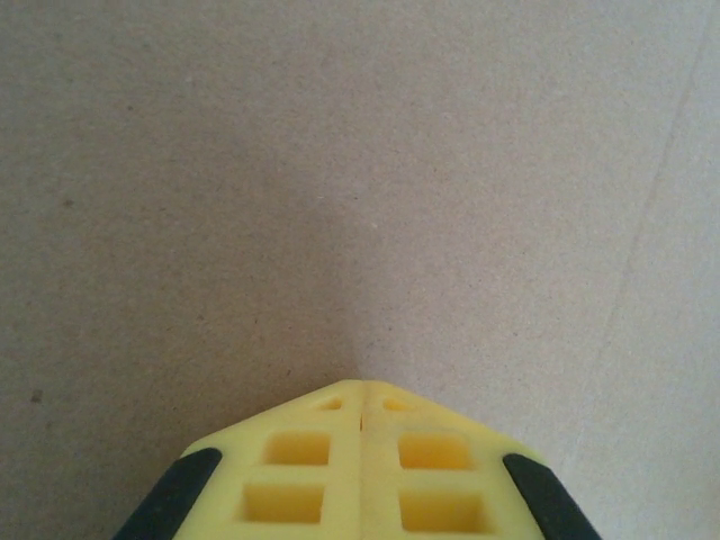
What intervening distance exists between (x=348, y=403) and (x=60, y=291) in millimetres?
50

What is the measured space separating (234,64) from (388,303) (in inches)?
2.12

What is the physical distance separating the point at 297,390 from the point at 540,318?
7.2 cm

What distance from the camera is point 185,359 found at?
2.95 inches

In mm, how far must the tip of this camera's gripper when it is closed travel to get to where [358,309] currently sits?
22

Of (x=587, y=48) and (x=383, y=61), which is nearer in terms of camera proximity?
(x=383, y=61)

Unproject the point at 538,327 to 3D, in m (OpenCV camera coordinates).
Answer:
(0.050, 0.016, 0.121)

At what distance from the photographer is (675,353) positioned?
16.5 cm

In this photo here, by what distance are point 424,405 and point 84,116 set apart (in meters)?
0.071

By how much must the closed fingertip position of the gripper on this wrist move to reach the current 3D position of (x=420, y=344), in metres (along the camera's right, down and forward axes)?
(0.013, -0.012, 0.005)

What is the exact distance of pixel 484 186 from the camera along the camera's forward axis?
103 millimetres

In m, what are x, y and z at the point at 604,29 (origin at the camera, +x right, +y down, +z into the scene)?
(0.065, -0.063, 0.115)

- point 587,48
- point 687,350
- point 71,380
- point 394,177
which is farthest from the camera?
point 687,350

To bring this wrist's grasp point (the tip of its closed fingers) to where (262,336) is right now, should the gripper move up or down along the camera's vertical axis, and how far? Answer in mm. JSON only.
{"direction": "up", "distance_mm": 17}

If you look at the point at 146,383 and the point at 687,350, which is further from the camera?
the point at 687,350

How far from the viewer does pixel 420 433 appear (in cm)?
7.0

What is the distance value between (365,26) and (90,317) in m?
0.069

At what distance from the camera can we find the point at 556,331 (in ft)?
0.411

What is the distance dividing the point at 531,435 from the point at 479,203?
7.2cm

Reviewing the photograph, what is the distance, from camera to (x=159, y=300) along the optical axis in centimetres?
7.1

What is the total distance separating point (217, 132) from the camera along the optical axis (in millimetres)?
72

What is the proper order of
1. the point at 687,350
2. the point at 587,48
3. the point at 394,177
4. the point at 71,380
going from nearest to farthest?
the point at 71,380 → the point at 394,177 → the point at 587,48 → the point at 687,350

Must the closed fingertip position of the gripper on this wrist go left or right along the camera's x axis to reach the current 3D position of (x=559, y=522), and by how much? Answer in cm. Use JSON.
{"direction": "right", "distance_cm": 2.2}

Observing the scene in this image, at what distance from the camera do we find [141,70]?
65 mm

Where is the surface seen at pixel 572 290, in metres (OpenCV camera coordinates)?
(0.061, 0.007, 0.126)

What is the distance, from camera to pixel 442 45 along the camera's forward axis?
9.1 cm

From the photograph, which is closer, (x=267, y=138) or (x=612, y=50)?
(x=267, y=138)
